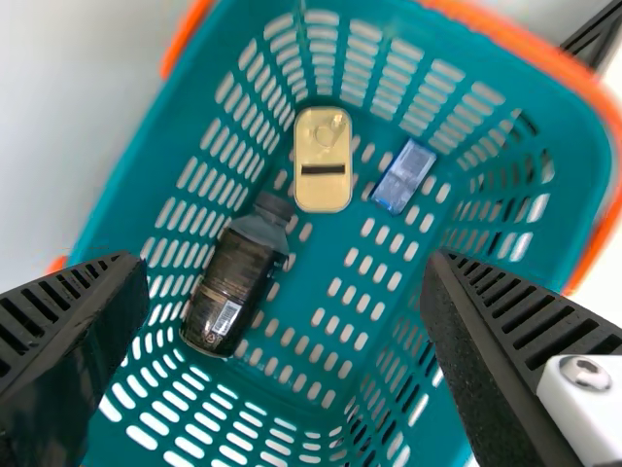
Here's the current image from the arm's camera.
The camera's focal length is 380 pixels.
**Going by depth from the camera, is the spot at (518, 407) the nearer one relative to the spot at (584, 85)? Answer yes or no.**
Yes

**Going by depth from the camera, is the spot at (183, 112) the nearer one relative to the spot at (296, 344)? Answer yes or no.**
Yes

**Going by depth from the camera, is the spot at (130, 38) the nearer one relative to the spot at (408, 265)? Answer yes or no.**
Yes

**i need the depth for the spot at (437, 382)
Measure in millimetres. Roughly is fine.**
261 mm

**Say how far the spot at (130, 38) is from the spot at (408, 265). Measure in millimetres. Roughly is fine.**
340 mm

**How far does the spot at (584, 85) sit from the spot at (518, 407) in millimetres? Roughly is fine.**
235 mm

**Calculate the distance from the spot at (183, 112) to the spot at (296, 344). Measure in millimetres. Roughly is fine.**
275 mm

